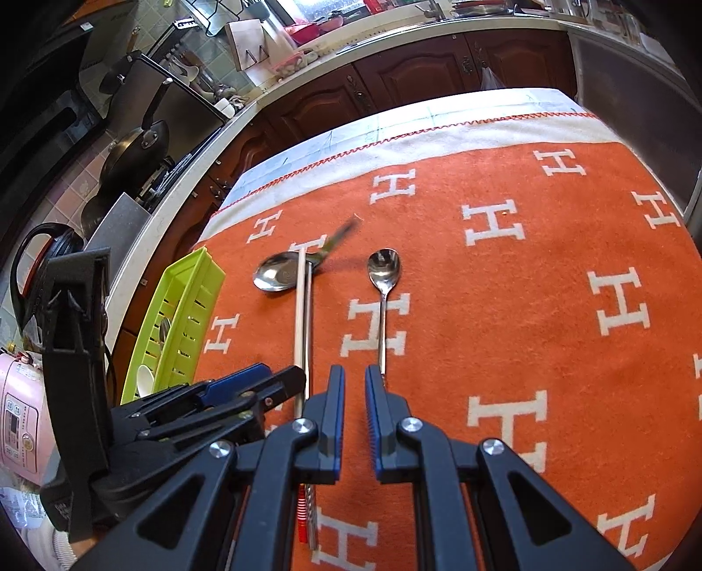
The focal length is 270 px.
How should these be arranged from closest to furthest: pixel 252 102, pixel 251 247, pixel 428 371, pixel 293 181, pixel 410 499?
pixel 410 499
pixel 428 371
pixel 251 247
pixel 293 181
pixel 252 102

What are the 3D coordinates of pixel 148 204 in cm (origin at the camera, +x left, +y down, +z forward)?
(49.0, -23.8, 47.7)

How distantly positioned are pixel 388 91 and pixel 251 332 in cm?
82.7

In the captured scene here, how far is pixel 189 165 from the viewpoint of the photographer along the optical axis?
527mm

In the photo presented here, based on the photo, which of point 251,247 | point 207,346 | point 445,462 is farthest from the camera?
point 251,247

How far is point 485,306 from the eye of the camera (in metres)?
0.152

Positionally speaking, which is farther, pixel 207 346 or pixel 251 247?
pixel 251 247

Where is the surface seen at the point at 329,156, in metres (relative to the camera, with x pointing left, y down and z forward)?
(0.034, -0.215, 0.353)

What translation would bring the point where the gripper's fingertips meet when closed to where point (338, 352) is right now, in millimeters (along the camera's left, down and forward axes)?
(10, -2, 55)

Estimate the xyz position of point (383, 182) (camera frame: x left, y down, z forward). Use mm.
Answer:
(-32, -123, 256)

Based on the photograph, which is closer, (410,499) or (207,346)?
(410,499)

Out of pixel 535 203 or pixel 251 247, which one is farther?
pixel 251 247

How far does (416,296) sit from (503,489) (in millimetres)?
140

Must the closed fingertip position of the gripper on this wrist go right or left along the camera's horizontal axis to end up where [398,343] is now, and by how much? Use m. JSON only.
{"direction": "right", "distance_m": 0.028}

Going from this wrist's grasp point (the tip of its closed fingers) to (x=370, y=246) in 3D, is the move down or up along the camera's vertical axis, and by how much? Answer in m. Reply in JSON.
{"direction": "up", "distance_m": 0.084}

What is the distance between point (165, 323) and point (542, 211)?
0.422m

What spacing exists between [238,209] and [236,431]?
0.398 meters

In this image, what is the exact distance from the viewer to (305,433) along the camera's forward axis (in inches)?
2.97

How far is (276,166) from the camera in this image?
0.438 metres

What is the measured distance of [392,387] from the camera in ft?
0.510

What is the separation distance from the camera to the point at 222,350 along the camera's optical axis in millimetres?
245

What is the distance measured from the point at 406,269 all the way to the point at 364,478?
0.471 ft

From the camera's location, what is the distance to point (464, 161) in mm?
222

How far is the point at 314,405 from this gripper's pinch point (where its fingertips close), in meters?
0.038

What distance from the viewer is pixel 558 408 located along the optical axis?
0.103m

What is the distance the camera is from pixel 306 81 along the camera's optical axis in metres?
0.625

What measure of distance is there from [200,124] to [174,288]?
2.399 ft
